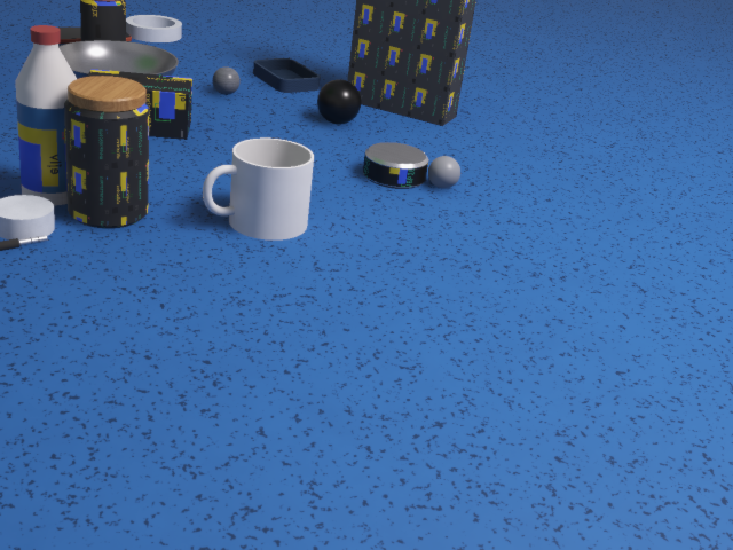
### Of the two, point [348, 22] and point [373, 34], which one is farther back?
point [348, 22]

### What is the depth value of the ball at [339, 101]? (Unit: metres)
1.39

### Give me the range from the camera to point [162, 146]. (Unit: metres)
1.27

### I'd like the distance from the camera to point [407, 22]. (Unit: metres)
1.44

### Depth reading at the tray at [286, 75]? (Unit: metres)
1.61

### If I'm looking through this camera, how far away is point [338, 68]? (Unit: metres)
1.70

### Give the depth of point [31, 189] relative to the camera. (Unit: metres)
1.07

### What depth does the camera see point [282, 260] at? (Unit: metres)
1.02

